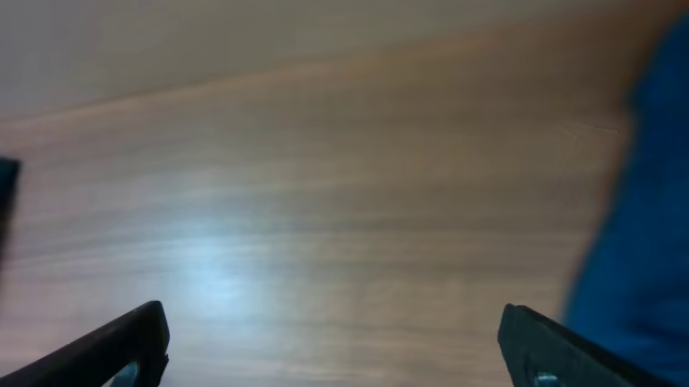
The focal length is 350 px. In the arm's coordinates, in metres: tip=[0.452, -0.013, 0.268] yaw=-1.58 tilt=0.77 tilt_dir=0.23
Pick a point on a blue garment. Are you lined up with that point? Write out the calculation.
Blue garment: pixel (628, 312)
Where the gripper would land if lowered straight down: (402, 311)
Offset right in the image ≈ 0.185 m
Offset up in the image ≈ 0.002 m
Image right, in the arm's axes = (cos(yaw), sin(yaw)) = (cos(-1.58), sin(-1.58)) = (-0.009, -1.000)
Image up, in the arm's axes = (-sin(yaw), cos(yaw)) = (1.000, -0.009)
Move = offset right * image right + offset up * image up = 0.185 * (-0.009, -1.000) + 0.002 * (1.000, -0.009) = (0.000, -0.185) m
Goal = tip + move = (0.452, -0.013) + (0.000, -0.185) = (0.452, -0.198) m
Length of the move = sqrt(0.000^2 + (-0.185)^2) = 0.185 m
Lined up (within 0.02 m)? 0.185 >= 0.02, so no
